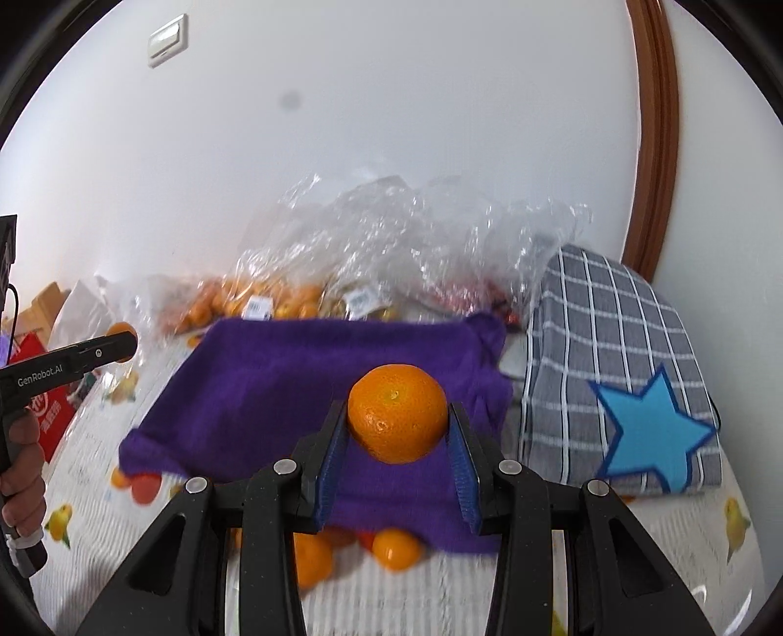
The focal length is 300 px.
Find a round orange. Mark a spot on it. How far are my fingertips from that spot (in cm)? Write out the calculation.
Where the fingertips would meet: pixel (398, 415), depth: about 12.9 cm
Round orange: pixel (398, 414), depth: about 10.5 cm
Forward = object depth - fingertip depth = 10.5 - 12.9 = -2.4 cm
Right of the fingertips: about 0.0 cm
Down from the fingertips: about -0.7 cm
Total distance = sqrt(forward^2 + right^2 + down^2) = sqrt((-2.4)^2 + 0.0^2 + (-0.7)^2) = 2.5 cm
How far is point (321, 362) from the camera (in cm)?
33.6
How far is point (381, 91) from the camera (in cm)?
32.3
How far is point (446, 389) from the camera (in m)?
0.28
